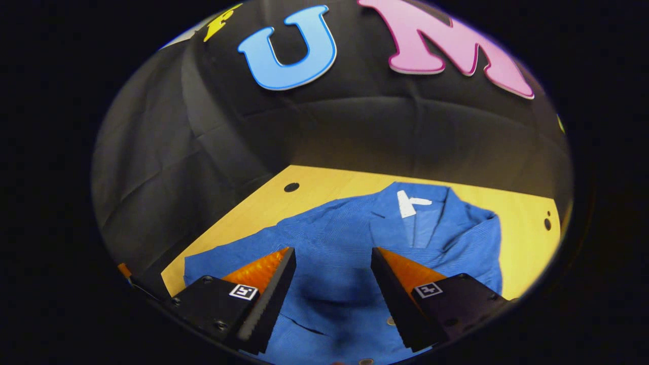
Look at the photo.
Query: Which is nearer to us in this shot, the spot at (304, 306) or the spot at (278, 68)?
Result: The spot at (304, 306)
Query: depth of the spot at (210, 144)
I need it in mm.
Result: 577 mm
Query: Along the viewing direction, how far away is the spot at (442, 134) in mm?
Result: 274 mm
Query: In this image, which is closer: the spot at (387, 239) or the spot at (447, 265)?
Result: The spot at (447, 265)
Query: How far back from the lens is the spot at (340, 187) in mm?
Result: 447 mm
